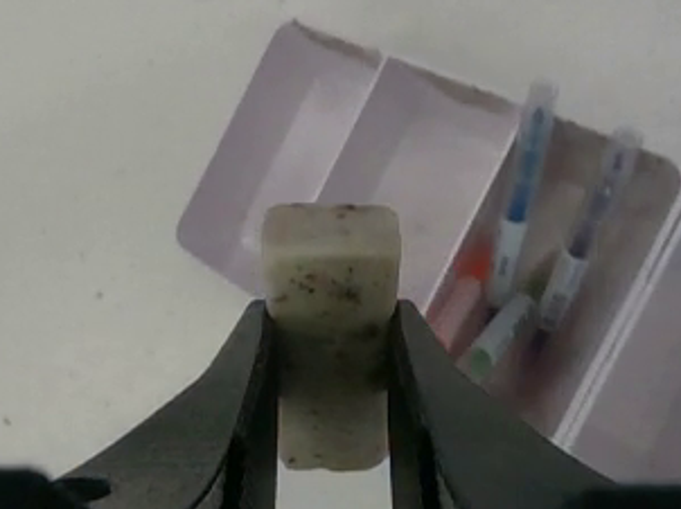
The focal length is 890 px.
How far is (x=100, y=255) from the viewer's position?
0.406 m

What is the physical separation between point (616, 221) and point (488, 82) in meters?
0.135

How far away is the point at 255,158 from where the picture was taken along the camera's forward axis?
351 millimetres

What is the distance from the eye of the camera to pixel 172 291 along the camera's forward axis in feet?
1.308

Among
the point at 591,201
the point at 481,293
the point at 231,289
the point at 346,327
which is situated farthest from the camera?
the point at 231,289

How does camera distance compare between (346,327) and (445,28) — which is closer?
(346,327)

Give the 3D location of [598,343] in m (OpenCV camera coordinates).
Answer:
(0.068, 0.023, 0.235)

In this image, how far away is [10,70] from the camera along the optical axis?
0.417 metres

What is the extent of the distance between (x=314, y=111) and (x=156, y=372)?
135 millimetres

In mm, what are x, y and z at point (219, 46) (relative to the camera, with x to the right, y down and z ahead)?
(-55, -95, 397)

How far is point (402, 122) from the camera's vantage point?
1.174 ft

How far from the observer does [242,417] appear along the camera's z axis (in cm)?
9.8

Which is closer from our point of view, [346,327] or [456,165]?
[346,327]

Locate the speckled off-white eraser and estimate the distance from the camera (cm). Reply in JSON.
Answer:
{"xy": [330, 255], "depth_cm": 12.6}

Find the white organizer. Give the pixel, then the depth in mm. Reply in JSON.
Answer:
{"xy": [296, 129], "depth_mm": 384}

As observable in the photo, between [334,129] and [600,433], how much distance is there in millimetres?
166

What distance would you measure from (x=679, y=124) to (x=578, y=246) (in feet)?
0.401

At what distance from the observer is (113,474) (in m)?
0.081

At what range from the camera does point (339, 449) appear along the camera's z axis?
147 mm
